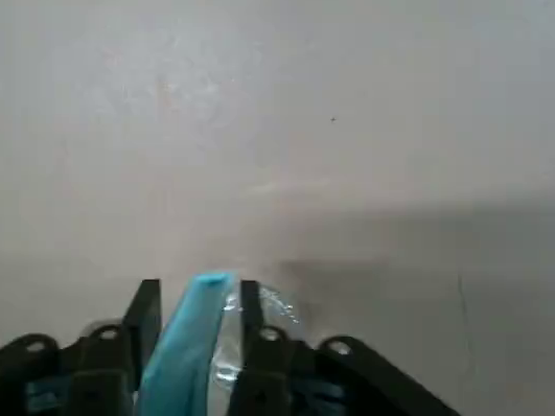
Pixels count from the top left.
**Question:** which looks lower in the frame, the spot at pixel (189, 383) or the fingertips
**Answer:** The spot at pixel (189, 383)

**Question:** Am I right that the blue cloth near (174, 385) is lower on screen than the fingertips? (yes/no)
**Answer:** Yes

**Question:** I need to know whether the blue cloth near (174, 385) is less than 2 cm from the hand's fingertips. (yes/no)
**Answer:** No

